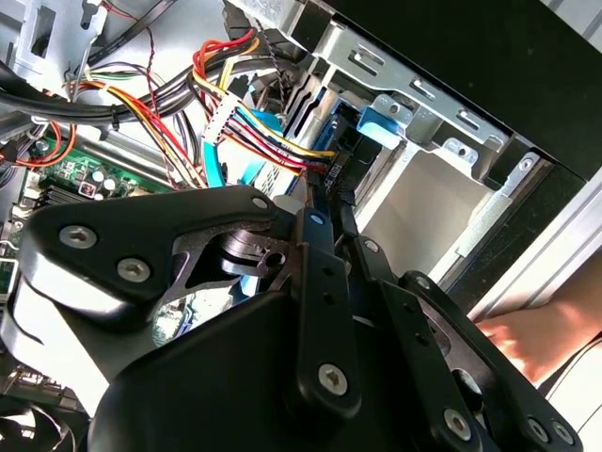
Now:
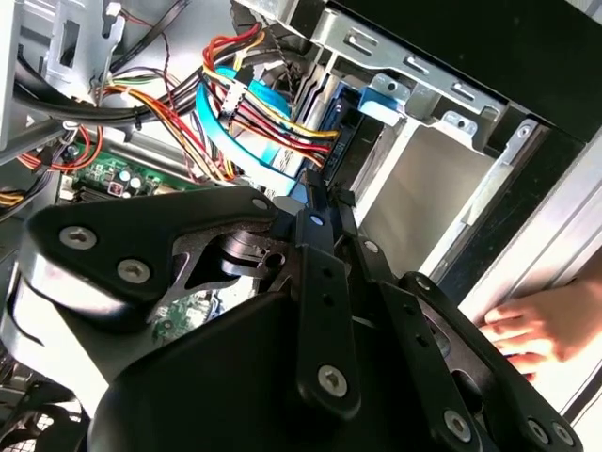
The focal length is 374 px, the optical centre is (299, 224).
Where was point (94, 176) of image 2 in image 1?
[64, 174]
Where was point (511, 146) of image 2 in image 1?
[512, 178]
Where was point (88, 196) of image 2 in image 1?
[57, 195]
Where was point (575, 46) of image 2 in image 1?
[585, 82]
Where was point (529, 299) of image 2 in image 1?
[504, 318]
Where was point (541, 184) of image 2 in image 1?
[539, 219]
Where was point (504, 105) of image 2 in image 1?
[508, 137]
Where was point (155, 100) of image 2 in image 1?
[136, 99]
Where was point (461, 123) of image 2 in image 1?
[462, 151]
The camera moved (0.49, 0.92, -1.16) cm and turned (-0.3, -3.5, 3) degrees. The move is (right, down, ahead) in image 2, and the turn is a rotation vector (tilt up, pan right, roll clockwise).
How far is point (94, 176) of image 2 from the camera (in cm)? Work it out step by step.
Match in image 1: (64, 174)
Lens distortion: small
Corrected for the turn = (64, 174) rotated by (0.3, 3.5, -3) degrees = (92, 185)
Parallax in y = 185 − 176 = 9 px, too small to triangulate
Estimated depth ≈ 30.7 cm
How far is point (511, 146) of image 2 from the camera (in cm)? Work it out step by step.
Match in image 1: (512, 178)
Lens distortion: small
Corrected for the turn = (512, 178) rotated by (0.3, 3.5, -3) degrees = (541, 162)
Parallax in x = 541 − 511 = 30 px
Pixels from centre = 541 − 299 = 242 px
Depth = (focal length × move right − pixels from centre × move ahead) / parallax = (374 × 0.49 − 242 × (-1.16)) / 30 = (183.26 − (-280.72)) / 30 = 463.98 / 30 = 15.5 cm
